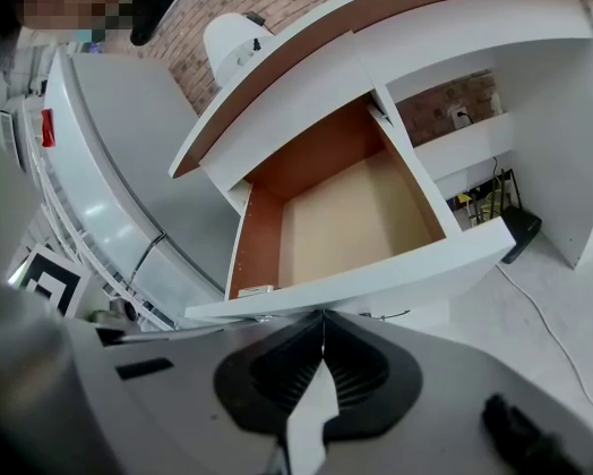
Operator: Estimate the camera's range to the spot at pixel x=363, y=294. Give it in millimeters. Reply in plain English.
Robot: Somewhere near 97 mm.
Operator: Is it the spot at pixel x=258, y=311 or the spot at pixel x=422, y=145 that's farther from the camera? Reply in plain English.
Robot: That's the spot at pixel x=422, y=145.
Operator: If you stretched a string from the spot at pixel x=363, y=294 straight to the spot at pixel x=208, y=168, how long would it be, in millimeters? Reply in plain English.
Robot: Approximately 337 mm.
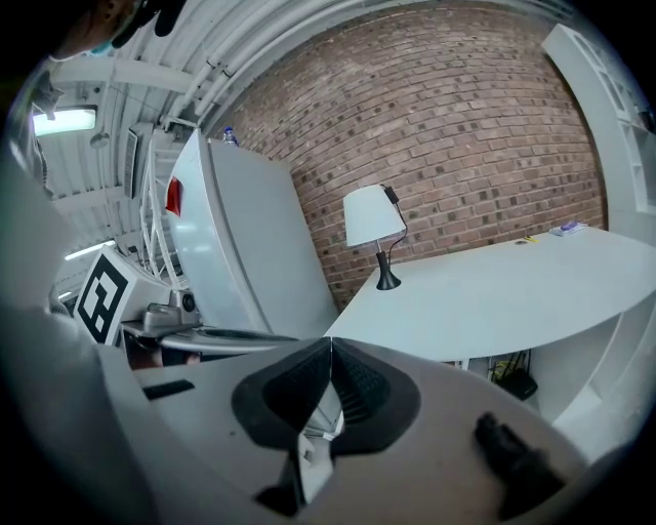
Operator: Estimate the camera's range to the spot at pixel x=294, y=361. Give it in millimeters. Reply in plain English.
Robot: Somewhere near 71 mm.
Operator: Is it the spot at pixel x=443, y=330 or the spot at pixel x=258, y=204 that's farther from the camera? Reply in plain English.
Robot: That's the spot at pixel x=258, y=204.
Operator: If you stretched a string from the spot at pixel x=400, y=197 straight to the spot at pixel x=252, y=281, how long would it be, in millimeters? Reply in plain English.
Robot: Approximately 784 mm.
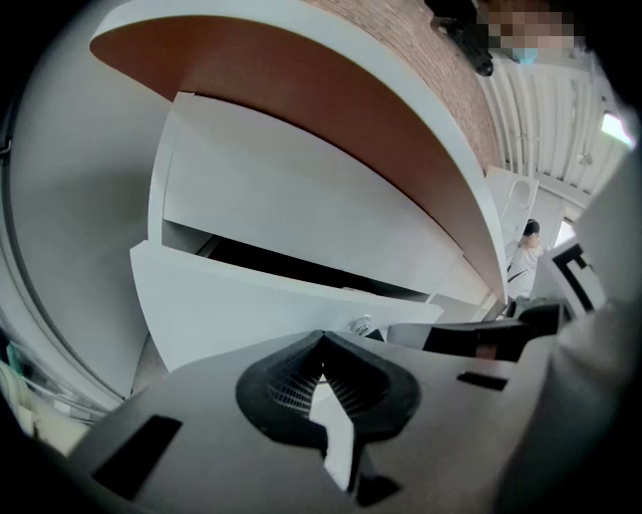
Operator: Estimate the camera's range to the spot at pixel x=344, y=168. Give it in millimeters. Reply in plain English.
Robot: Somewhere near 86 mm.
Operator: Is it the spot at pixel x=222, y=197 or the spot at pixel x=291, y=308 that's farther from the camera? Reply in plain English.
Robot: That's the spot at pixel x=291, y=308.
Operator: If you stretched a string from the spot at pixel x=222, y=197 straight to the spot at pixel x=302, y=221, how long would it be, in millimeters? Reply in plain English.
Robot: Approximately 52 mm.
